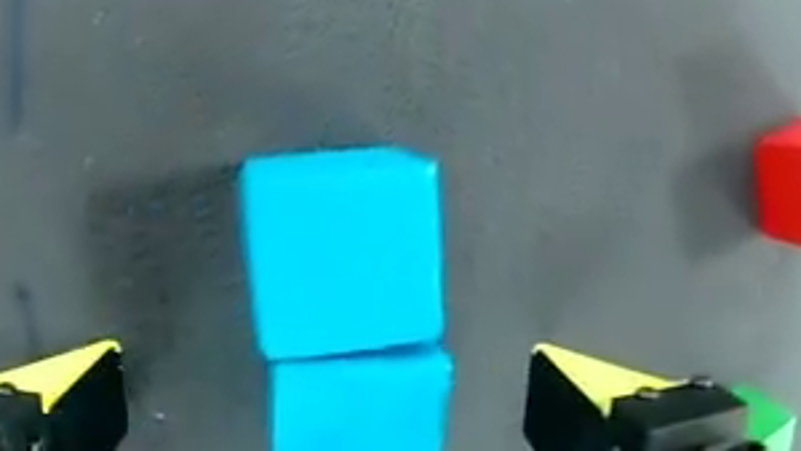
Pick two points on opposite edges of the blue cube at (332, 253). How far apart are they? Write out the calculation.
Real size ≈ 3.0 cm
Opposite edges: (247, 260), (442, 244)
Size in pixels = √((442 − 247)² + (260 − 244)²) = 196 px
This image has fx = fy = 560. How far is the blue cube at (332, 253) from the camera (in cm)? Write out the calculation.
Distance from the camera = focal length × real size ÷ size in pixels = 560 × 3.0 ÷ 196 = 8.6 cm
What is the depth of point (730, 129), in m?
0.125
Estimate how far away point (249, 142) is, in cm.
11.1
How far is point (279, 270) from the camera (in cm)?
8.4
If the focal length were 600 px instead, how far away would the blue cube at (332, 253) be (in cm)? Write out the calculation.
Distance from the camera = focal length × real size ÷ size in pixels = 600 × 3.0 ÷ 196 = 9.2 cm
